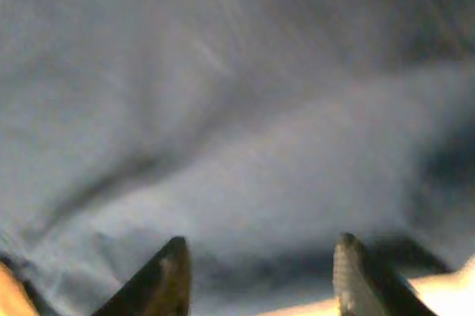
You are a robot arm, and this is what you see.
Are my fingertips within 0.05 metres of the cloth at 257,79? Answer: No
